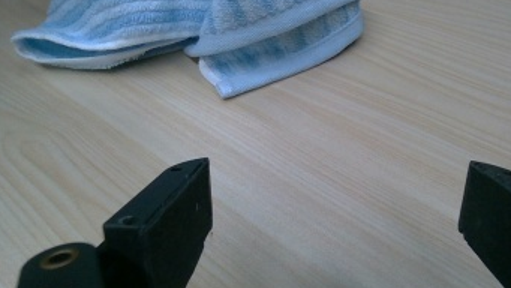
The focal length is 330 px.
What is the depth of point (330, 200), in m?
0.160
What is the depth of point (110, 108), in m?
0.193
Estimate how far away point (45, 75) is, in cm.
21.0
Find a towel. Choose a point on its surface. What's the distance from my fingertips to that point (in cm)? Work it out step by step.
Where the fingertips would meet: pixel (329, 170), depth ≈ 11.2 cm
Towel: pixel (212, 17), depth ≈ 19.0 cm
Forward = object depth − fingertip depth = 19.0 − 11.2 = 7.8 cm
Right of the fingertips ≈ -6.2 cm
Down from the fingertips ≈ -8.5 cm
Total distance = √(forward² + right² + down²) = √(7.8² + (-6.2)² + (-8.5)²) = 13.1 cm
